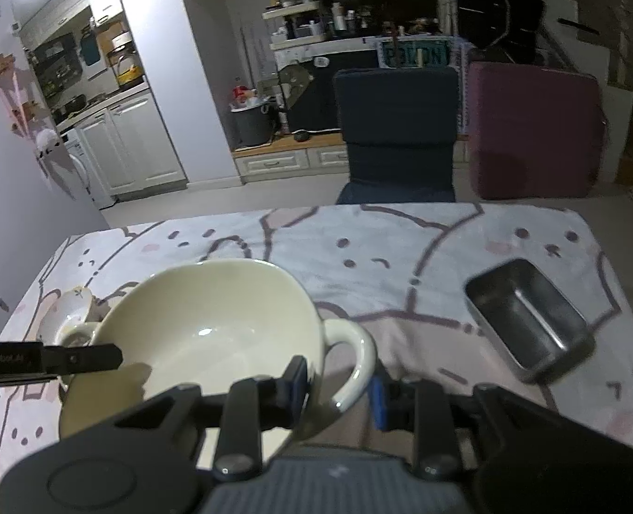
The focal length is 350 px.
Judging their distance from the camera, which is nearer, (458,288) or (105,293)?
(458,288)

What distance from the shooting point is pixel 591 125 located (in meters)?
1.348

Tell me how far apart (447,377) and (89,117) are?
2.912 m

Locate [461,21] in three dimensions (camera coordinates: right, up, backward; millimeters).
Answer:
(698, 1209, -1332)

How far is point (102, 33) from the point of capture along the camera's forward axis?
2.040m

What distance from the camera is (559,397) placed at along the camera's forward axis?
27.3 centimetres

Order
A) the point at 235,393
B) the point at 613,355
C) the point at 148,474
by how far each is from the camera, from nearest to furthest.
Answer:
the point at 148,474 < the point at 235,393 < the point at 613,355

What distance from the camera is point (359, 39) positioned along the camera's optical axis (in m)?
1.620

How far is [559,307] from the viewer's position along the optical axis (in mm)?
318

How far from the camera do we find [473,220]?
49.9cm

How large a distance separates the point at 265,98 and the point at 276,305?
85.52 inches

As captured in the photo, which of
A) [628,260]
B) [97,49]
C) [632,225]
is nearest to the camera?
[628,260]

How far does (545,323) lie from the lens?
1.114 ft

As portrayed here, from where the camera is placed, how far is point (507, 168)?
1.603 meters

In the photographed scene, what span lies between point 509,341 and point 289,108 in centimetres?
201.9

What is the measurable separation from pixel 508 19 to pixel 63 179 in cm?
209.7

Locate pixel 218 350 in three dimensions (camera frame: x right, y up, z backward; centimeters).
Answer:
(-6.0, -5.6, -20.0)

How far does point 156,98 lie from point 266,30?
866mm

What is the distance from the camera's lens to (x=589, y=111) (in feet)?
4.269

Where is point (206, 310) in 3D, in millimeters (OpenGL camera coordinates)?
(-71, -33, -212)

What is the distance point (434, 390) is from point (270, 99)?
7.584 feet

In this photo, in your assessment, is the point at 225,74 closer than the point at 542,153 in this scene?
No
